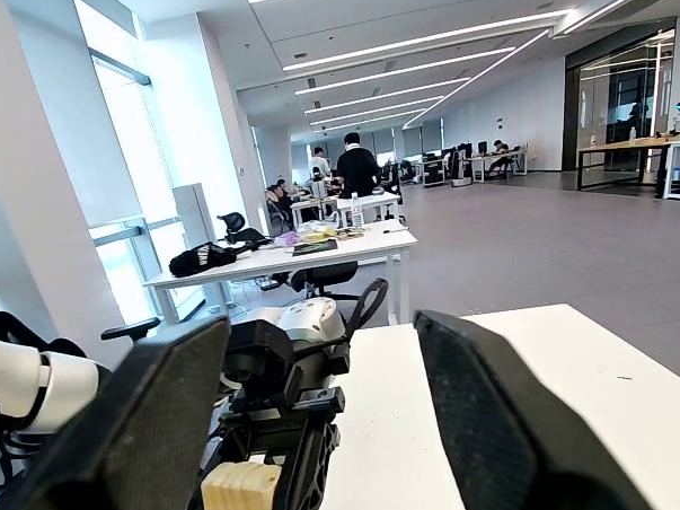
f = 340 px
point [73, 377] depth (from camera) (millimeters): 292
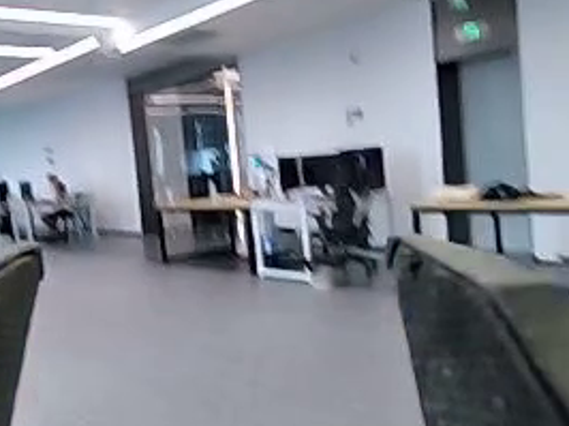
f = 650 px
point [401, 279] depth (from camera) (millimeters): 98
